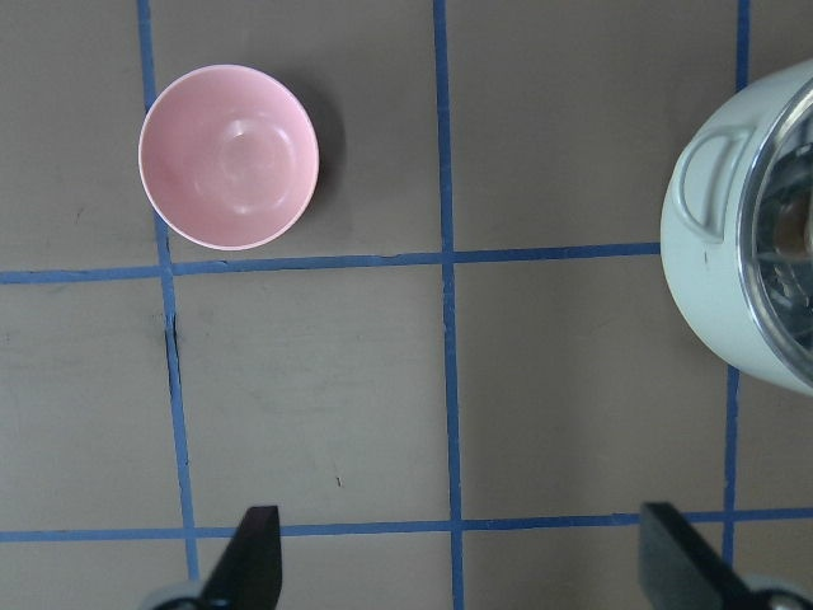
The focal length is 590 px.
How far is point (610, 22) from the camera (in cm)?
46.8
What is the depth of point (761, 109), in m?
0.363
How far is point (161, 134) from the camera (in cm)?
44.7
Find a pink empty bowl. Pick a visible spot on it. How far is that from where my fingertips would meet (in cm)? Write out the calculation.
Where the fingertips would meet: pixel (455, 518), depth ≈ 16.0 cm
Pink empty bowl: pixel (229, 156), depth ≈ 48.1 cm
Forward = object depth − fingertip depth = 48.1 − 16.0 = 32.1 cm
Right of the fingertips ≈ -16.2 cm
Down from the fingertips ≈ -17.9 cm
Straight-line distance = √(forward² + right² + down²) = √(32.1² + (-16.2)² + (-17.9)²) = 40.2 cm
